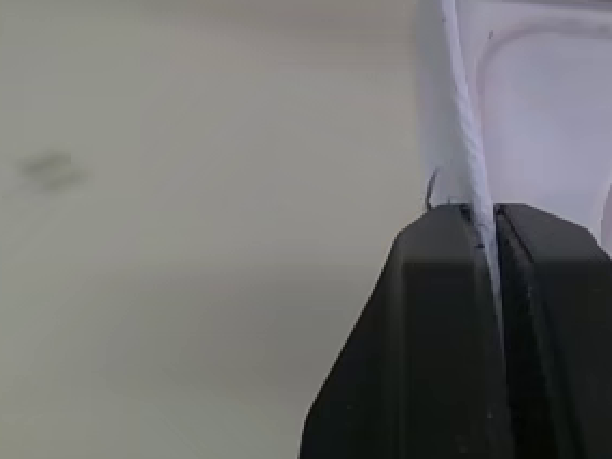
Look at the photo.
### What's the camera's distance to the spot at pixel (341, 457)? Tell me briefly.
Roughly 2.5 in from the viewpoint.

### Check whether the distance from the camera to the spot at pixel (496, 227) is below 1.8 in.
Nope.

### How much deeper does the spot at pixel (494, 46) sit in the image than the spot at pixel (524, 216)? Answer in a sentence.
Depth difference is 0.9 in.

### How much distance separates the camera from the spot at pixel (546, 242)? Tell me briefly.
About 3.2 in.

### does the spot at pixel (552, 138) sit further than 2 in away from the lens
Yep.

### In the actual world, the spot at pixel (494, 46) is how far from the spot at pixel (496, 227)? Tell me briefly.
Looks like 1.4 in.

